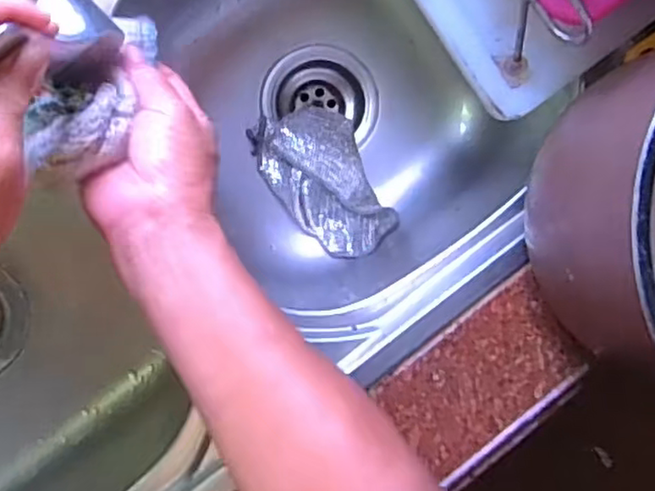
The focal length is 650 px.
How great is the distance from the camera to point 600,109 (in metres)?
0.37

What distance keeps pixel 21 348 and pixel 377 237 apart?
0.33 m

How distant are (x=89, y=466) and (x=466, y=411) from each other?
0.32 metres

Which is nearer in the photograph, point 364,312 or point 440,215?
point 364,312

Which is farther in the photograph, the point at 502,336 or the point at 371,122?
the point at 371,122

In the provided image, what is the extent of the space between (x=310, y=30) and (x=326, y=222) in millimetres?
180

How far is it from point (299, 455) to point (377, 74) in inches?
15.32

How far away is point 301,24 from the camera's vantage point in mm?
586

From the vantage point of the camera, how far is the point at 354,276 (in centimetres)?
56.8

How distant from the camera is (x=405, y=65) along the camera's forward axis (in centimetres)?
59.6

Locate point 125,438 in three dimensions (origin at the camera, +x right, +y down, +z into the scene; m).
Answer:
(-0.166, 0.156, 0.553)

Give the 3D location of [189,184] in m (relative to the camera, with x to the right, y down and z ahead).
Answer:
(-0.070, -0.031, 0.325)

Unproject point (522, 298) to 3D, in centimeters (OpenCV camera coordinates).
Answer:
(13.1, 3.4, 44.6)

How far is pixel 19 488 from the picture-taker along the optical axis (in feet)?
1.88

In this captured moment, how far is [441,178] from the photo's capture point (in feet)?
1.92

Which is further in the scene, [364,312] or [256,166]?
[256,166]

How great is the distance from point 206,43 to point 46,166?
0.940ft

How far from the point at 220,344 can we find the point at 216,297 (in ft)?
0.07

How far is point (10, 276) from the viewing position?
0.58 meters

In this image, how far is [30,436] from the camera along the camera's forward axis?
0.59m

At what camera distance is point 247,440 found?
323 millimetres
